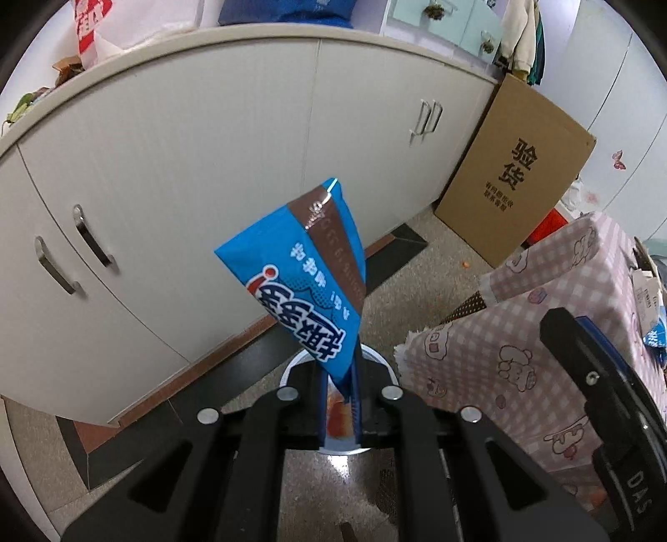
### Need the closer of the spot at (306, 69) and the spot at (207, 289) to the camera.
spot at (306, 69)

### In this picture, how far from the camera is the spot at (144, 259) in inches? Leave out the unit.
12

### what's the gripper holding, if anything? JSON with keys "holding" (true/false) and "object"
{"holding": true, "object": "blue and brown snack packet"}

### So is the blue snack wrapper located at (304, 292) further from the camera than 4 inches, would you say?
no

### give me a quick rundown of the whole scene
A black gripper holds a blue and brown packet above a round white container on a speckled floor. White cabinets with metal handles run along the left and back, with bags on the counter above. On the right there's a large cardboard box with Chinese writing and a pink checked cloth with cartoon characters.

### How much farther than the spot at (358, 103) is the spot at (287, 354) from the camera in inches? Leave out the unit.
15

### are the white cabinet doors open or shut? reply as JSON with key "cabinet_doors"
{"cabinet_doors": "shut"}

